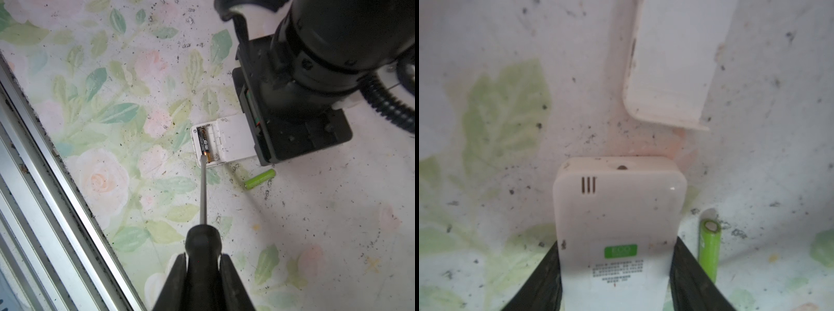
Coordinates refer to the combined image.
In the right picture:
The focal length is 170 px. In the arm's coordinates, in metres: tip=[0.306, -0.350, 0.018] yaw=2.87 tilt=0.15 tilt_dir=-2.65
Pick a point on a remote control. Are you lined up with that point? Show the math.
Remote control: pixel (620, 215)
Spot straight below the gripper: (616, 250)
Offset right in the image ≈ 0.000 m
Offset up in the image ≈ 0.033 m
Image right, in the arm's axes = (cos(yaw), sin(yaw)) = (cos(2.87), sin(2.87)) = (-0.963, 0.268)
Image up, in the arm's axes = (-sin(yaw), cos(yaw)) = (-0.268, -0.963)
Move = offset right × image right + offset up × image up = 0.000 × (-0.963, 0.268) + 0.033 × (-0.268, -0.963) = (-0.009, -0.032) m
Goal = tip + move = (0.306, -0.350) + (-0.009, -0.032) = (0.297, -0.382) m
Distance to move = √((-0.009)² + (-0.032)²) = 0.033 m
Lined up (within 0.02 m)? 0.033 ≥ 0.02, so no
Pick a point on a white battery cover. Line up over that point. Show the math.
White battery cover: pixel (673, 63)
Spot straight below the gripper: (616, 250)
Offset right in the image ≈ 0.022 m
Offset up in the image ≈ 0.086 m
Image right, in the arm's axes = (cos(yaw), sin(yaw)) = (cos(2.87), sin(2.87)) = (-0.963, 0.268)
Image up, in the arm's axes = (-sin(yaw), cos(yaw)) = (-0.268, -0.963)
Move = offset right × image right + offset up × image up = 0.022 × (-0.963, 0.268) + 0.086 × (-0.268, -0.963) = (-0.044, -0.077) m
Goal = tip + move = (0.306, -0.350) + (-0.044, -0.077) = (0.262, -0.427) m
Distance to move = √((-0.044)² + (-0.077)²) = 0.089 m
Lined up already (within 0.02 m)? 0.089 ≥ 0.02, so no
